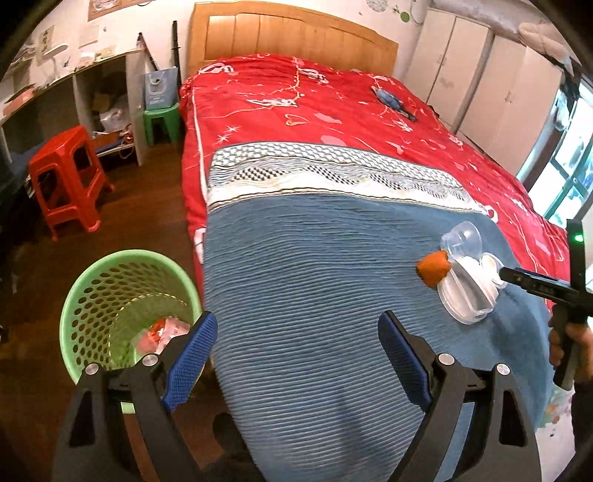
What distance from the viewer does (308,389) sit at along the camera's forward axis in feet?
0.543

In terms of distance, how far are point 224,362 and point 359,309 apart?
5.53 inches

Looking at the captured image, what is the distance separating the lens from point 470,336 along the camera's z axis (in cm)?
21.3

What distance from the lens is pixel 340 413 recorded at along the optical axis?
151 mm

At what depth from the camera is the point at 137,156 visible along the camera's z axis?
107.2cm

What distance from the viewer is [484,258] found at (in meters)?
0.249

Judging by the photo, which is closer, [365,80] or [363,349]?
[363,349]

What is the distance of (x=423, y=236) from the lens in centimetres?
32.0

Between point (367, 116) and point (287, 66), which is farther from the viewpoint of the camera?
point (287, 66)

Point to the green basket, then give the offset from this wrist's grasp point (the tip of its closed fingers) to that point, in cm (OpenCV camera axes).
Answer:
[122,297], offset (-36.1, 5.9, 24.0)

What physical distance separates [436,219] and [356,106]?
76.1 centimetres

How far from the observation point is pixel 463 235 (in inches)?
10.58

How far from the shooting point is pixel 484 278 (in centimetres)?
21.1

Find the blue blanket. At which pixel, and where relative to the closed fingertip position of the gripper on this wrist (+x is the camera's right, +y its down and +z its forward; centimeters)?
(315, 278), offset (2.0, -0.8, 10.3)

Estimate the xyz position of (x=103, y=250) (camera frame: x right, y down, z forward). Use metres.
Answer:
(-0.841, -0.008, 0.737)

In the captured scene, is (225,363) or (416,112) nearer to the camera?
(225,363)

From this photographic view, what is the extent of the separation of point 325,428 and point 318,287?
136 millimetres

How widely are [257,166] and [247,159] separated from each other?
3.0 centimetres

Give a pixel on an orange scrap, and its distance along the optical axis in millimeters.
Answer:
(434, 268), 252 millimeters

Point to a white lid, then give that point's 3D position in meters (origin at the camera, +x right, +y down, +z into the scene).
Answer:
[463, 293], at (0.208, 0.051, 0.224)

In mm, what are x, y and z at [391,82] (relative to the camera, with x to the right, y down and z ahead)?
(687, -1217, 1201)

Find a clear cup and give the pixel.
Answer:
[461, 237]
